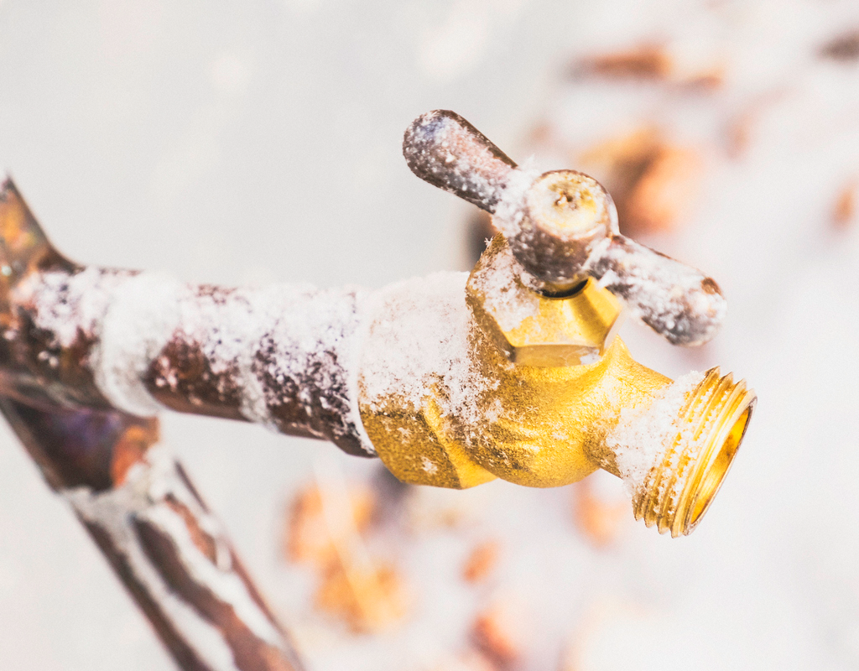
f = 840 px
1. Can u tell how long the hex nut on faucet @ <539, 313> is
24 millimeters
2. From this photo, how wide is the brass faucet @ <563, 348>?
60 millimeters
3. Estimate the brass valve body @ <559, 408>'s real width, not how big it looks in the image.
35 millimeters
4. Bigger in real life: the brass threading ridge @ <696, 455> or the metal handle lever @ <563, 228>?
the metal handle lever
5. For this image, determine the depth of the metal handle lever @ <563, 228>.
119 millimeters
